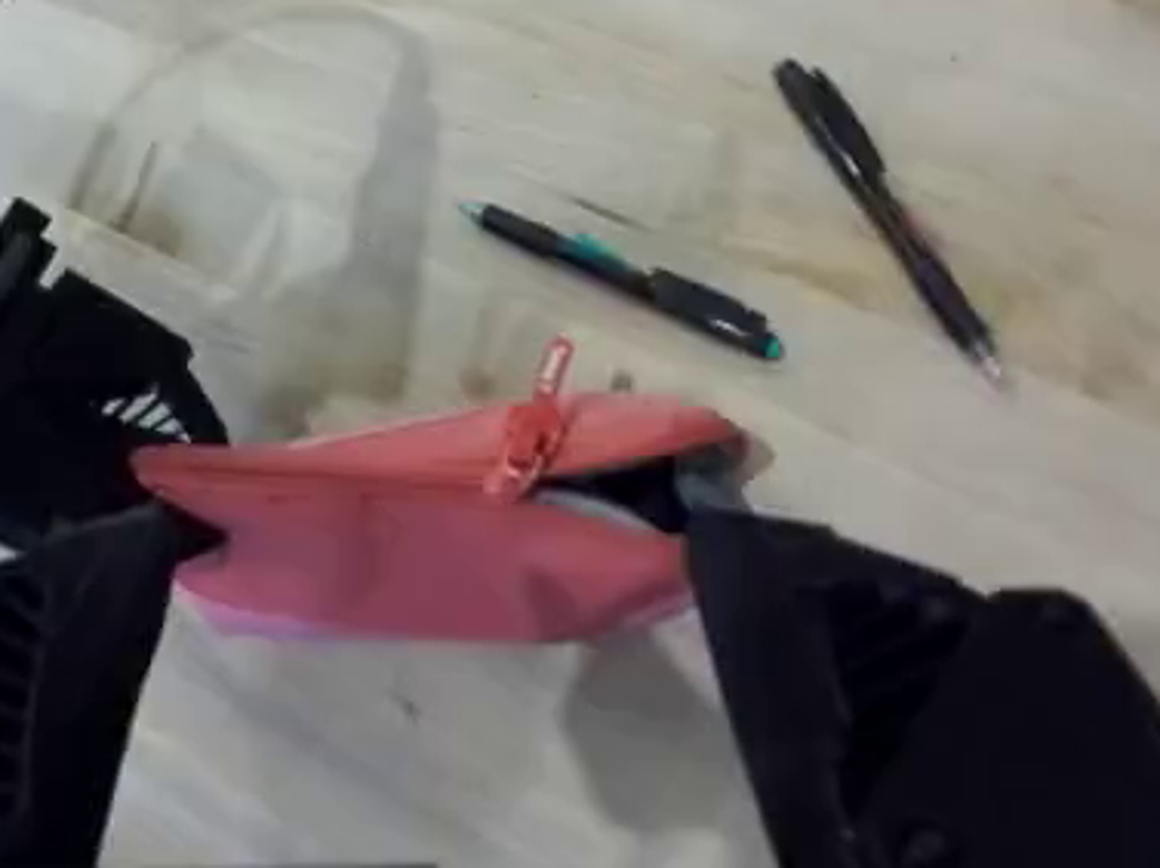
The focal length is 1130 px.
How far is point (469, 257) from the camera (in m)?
0.467
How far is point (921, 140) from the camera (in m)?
0.409
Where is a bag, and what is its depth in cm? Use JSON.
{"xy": [475, 527], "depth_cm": 36.1}
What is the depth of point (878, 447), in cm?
39.9
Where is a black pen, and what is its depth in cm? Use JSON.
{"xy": [816, 100], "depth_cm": 41.8}
